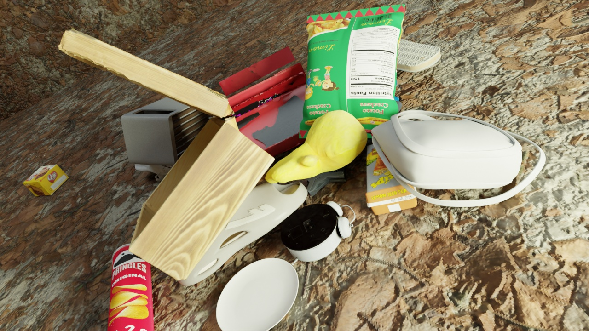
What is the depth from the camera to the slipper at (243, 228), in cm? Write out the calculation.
Opposite edges: (179, 281), (300, 182)
Physical span across the view ≈ 26.8 cm
Span in the image = √((300 - 179)² + (281 - 182)²) = 156 px
Focal length ≈ 420 px
Distance from the camera = focal length × physical span / span in the image = 420 × 26.8 / 156 = 72.2 cm
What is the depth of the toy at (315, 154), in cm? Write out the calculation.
Opposite edges: (271, 183), (343, 110)
Physical span across the view ≈ 17.8 cm
Span in the image = √((343 - 271)² + (183 - 110)²) = 103 px
Distance from the camera = focal length × physical span / span in the image = 420 × 17.8 / 103 = 72.6 cm
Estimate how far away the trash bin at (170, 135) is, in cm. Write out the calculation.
Opposite edges: (121, 119), (208, 119)
Physical span across the view ≈ 21.5 cm
Span in the image = 208 - 121 = 87 px
Distance from the camera = focal length × physical span / span in the image = 420 × 21.5 / 87 = 103.8 cm
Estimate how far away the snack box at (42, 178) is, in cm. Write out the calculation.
Opposite edges: (32, 193), (59, 167)
Physical span across the view ≈ 12.3 cm
Span in the image = √((59 - 32)² + (193 - 167)²) = 37 px
Distance from the camera = focal length × physical span / span in the image = 420 × 12.3 / 37 = 139.6 cm
